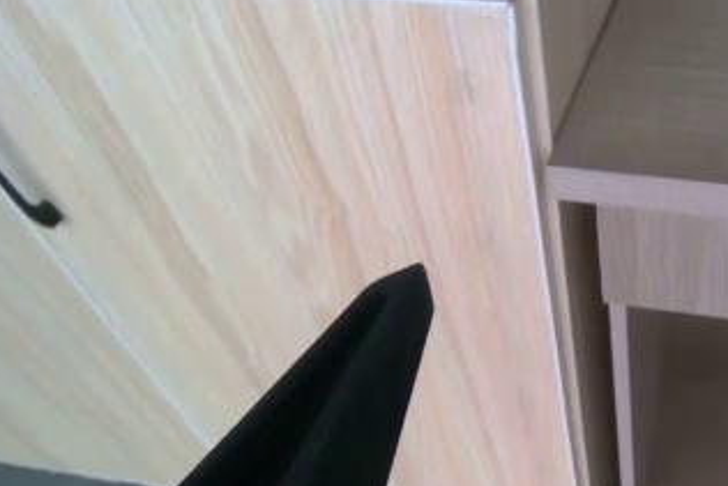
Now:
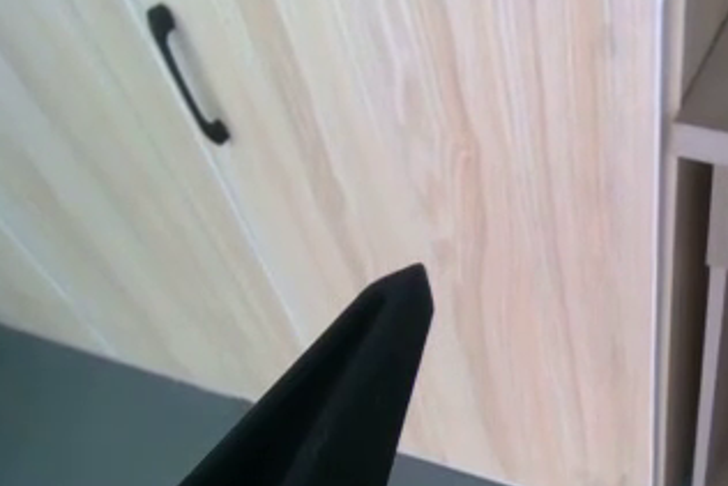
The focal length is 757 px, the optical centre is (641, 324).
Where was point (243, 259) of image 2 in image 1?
[104, 342]
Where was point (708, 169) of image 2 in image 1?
[591, 209]
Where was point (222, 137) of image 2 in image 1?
[52, 218]
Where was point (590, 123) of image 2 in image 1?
[459, 172]
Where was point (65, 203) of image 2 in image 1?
out of view
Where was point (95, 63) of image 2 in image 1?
out of view
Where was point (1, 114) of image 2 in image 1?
out of view
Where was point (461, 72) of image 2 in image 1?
[311, 131]
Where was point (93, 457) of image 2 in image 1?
out of view
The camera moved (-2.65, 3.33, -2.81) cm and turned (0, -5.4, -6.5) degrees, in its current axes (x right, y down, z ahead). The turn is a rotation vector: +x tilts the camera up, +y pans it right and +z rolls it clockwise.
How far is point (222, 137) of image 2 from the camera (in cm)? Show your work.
Same point in image 1: (52, 218)
Lens distortion: small
Without the rotation = (52, 218) rotated by (0, 5.4, 6.5) degrees = (173, 167)
Disparity in x = 173 − 222 = -49 px
Pixels from centre = 173 − 641 = -468 px
Depth = (focal length × move right − pixels from centre × move ahead) ÷ disparity = (757 × (-2.65) − (-468) × (-2.81)) ÷ (-49) = (-2006.05 − 1315.08) ÷ (-49) = -3321.13 ÷ (-49) = 67.8 cm
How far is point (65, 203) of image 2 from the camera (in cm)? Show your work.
Same point in image 1: out of view, so can't triangulate
Depth ≈ 89.8 cm
